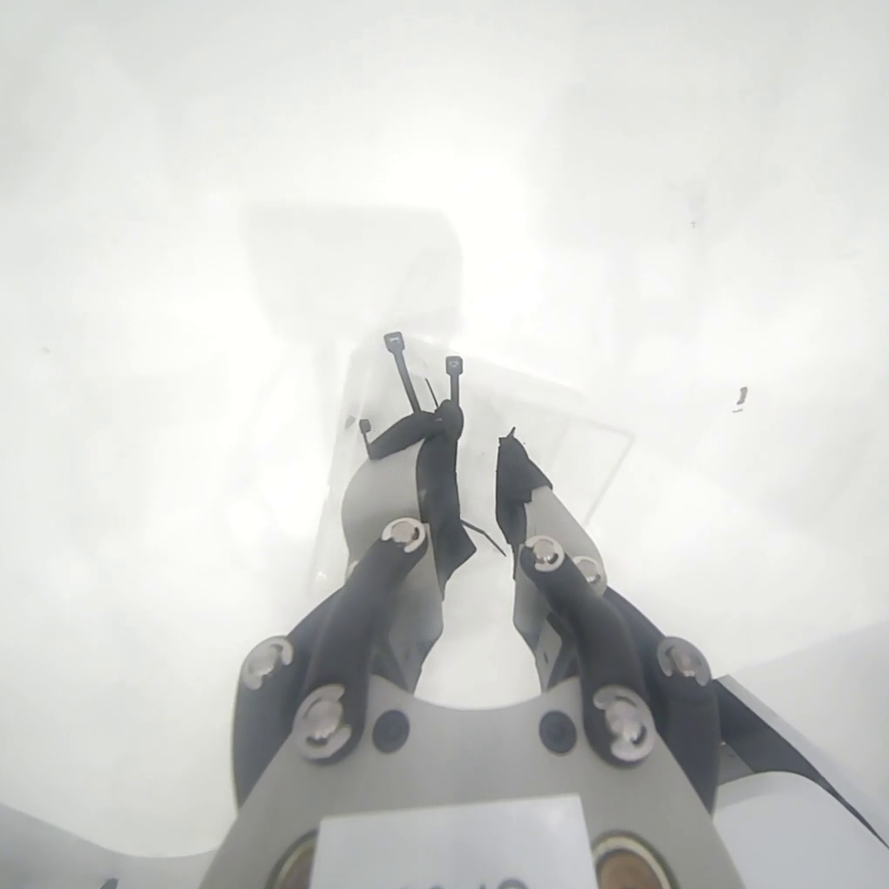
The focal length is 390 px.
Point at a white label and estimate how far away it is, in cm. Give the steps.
Position in the image: (507, 859)
Edge pixels: (315, 856), (591, 856)
Span in pixels = 591 - 315 = 276 px
Physical span ≈ 3.3 cm
Depth = focal length × physical span / span in pixels = 390 × 3.3 / 276 = 4.7 cm
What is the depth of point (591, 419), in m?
0.172
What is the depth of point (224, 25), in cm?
10.7
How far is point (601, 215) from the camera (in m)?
0.137
